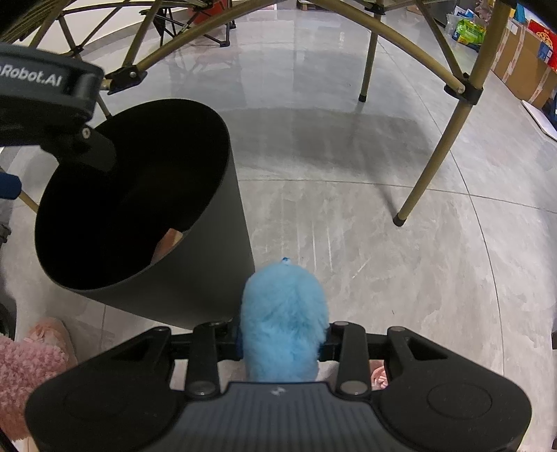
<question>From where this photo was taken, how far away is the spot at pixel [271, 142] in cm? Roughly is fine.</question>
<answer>Estimated at 57 cm.</answer>
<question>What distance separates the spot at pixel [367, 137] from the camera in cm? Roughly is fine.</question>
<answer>Looks like 58 cm.</answer>
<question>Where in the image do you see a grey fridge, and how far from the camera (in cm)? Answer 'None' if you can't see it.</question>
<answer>None</answer>
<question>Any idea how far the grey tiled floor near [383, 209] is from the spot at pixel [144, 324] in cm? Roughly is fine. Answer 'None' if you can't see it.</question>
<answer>I'd say 51 cm.</answer>
